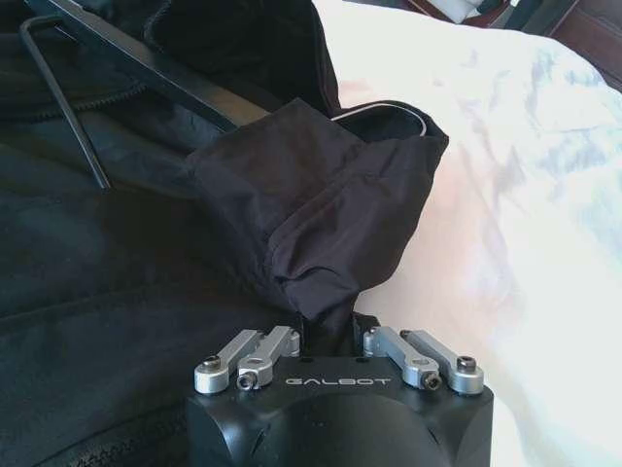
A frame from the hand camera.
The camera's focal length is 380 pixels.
What distance is there between the coat at pixel (312, 204) and point (341, 137) in centimeters? Round it. Just the number.
6
What distance is there between the thin black rod at pixel (146, 67) and point (244, 108) in centimeters? Round it. Just the number.
7
What distance is there between point (159, 176) and point (171, 352) in centimeters? Round it. Just the number.
12
What distance is there between point (492, 340) and point (462, 288) in centimeters? Round it. Just the number.
5
Is the thin black rod at pixel (146, 67) nearer to the point the photo was taken from than the coat at pixel (312, 204)?
No
